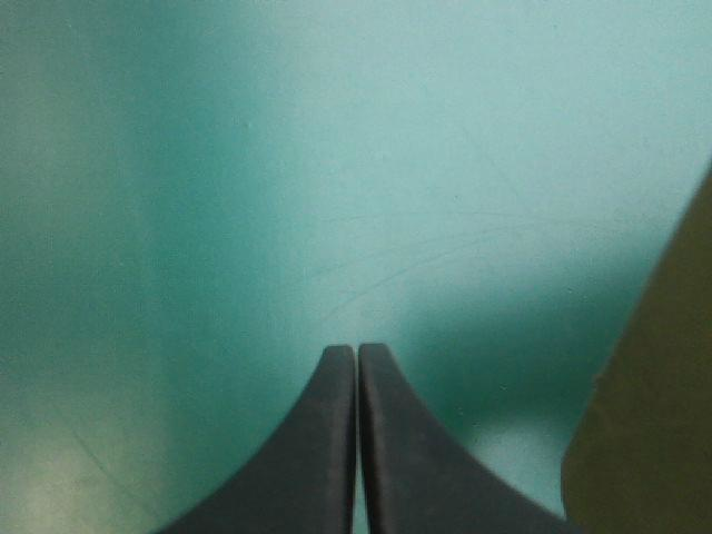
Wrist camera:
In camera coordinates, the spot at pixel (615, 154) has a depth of 37.1 cm.
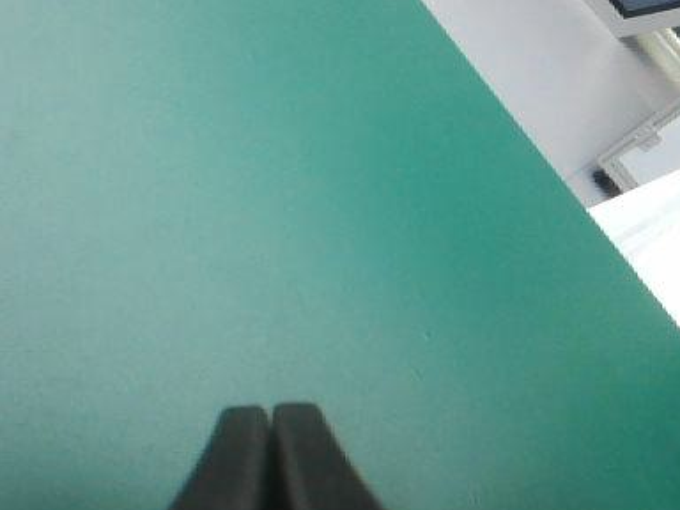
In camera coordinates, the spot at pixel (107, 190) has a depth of 48.6 cm.
